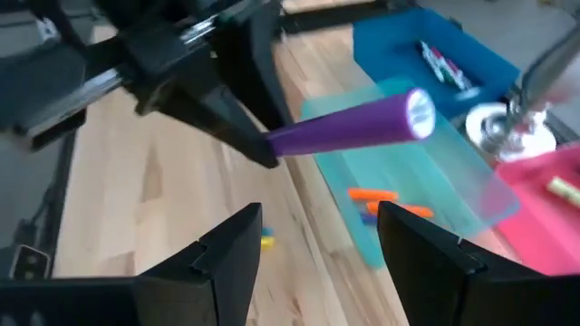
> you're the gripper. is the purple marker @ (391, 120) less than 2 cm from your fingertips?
No
